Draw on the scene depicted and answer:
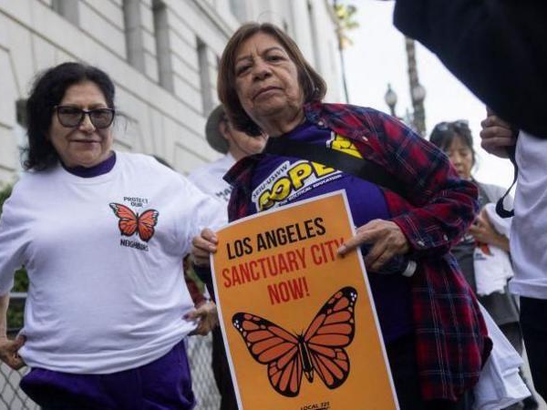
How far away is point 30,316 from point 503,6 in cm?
266

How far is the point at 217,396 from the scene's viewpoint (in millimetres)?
6997

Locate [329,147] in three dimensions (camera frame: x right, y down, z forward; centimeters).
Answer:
(18, -19, 271)

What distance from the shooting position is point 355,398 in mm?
2369

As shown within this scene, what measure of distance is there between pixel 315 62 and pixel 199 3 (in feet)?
63.5

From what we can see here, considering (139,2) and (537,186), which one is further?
(139,2)

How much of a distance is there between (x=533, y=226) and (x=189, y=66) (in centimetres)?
1513

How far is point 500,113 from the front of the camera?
1198mm

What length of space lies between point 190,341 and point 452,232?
4499 mm

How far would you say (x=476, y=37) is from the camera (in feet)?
3.77

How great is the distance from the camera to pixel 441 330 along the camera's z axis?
2510 mm

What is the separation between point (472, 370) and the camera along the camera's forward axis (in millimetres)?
2509

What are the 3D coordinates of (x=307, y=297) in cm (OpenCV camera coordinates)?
(10, 28, 247)

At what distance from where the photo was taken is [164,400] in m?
3.21

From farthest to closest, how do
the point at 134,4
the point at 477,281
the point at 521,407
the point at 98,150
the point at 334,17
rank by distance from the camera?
the point at 334,17
the point at 134,4
the point at 477,281
the point at 98,150
the point at 521,407

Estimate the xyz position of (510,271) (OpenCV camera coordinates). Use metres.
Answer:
(1.36, 0.38, 4.76)

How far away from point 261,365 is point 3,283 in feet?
4.80

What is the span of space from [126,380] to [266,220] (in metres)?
0.98

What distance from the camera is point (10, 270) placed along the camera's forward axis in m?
3.42

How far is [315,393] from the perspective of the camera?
7.89 feet

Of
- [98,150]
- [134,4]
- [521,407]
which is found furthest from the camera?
[134,4]

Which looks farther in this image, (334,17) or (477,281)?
(334,17)
